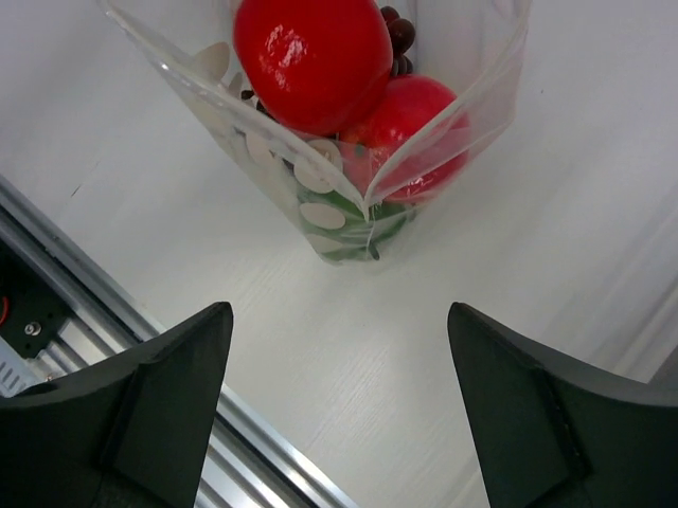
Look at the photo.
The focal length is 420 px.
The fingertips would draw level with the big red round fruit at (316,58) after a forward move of 10.0 cm.
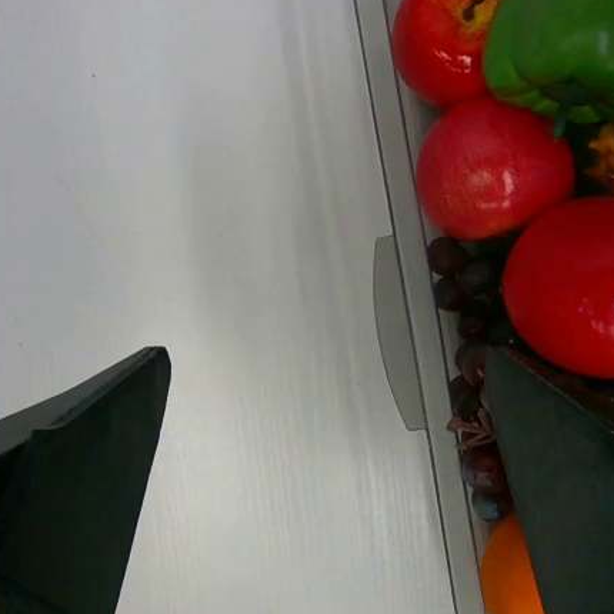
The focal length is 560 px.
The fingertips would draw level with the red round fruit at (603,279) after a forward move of 6.9 cm.
